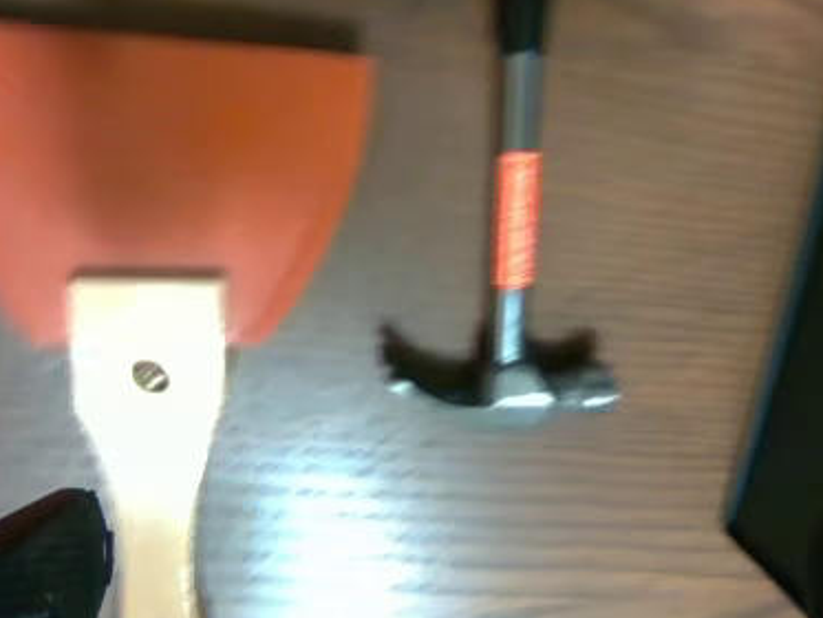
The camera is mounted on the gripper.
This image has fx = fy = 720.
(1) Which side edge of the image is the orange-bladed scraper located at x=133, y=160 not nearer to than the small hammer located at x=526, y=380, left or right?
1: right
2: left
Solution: 1
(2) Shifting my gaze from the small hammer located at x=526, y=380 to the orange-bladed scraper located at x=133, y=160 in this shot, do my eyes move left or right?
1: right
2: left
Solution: 2
